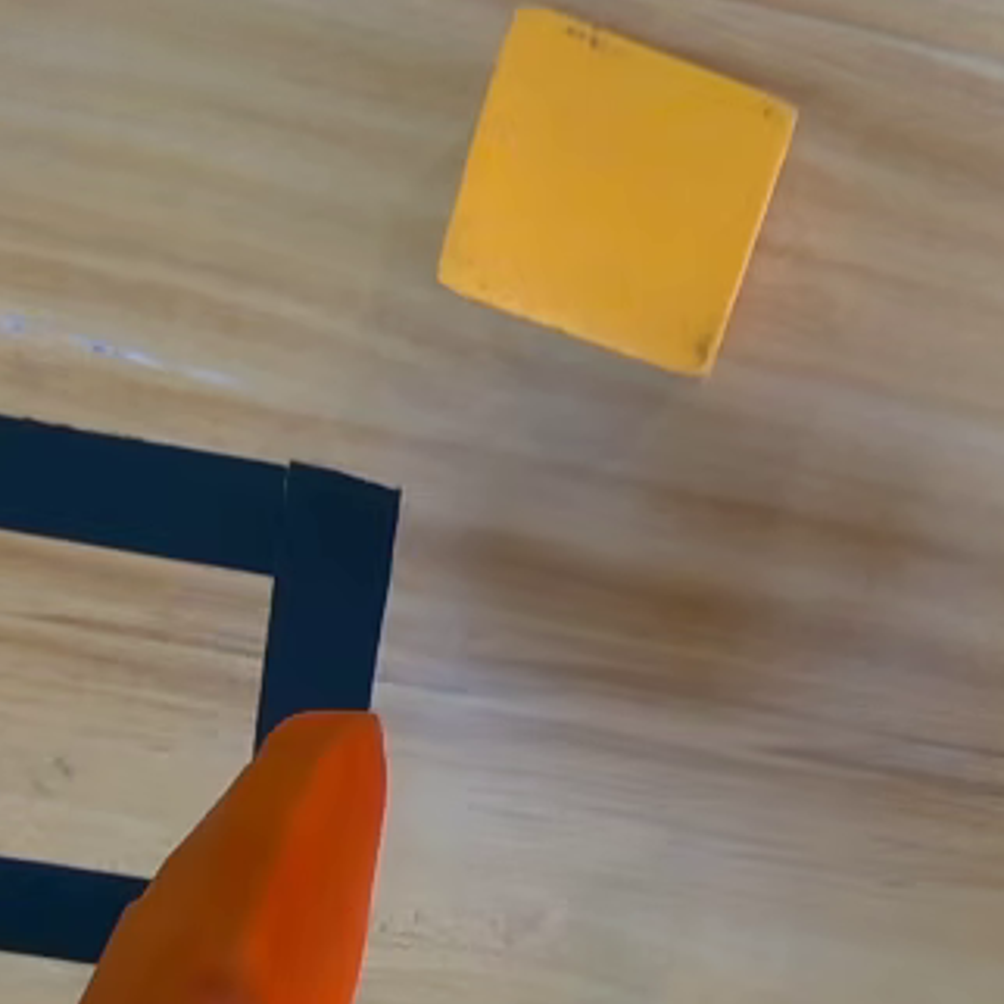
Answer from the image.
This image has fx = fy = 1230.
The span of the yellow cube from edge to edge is 1.6 in.
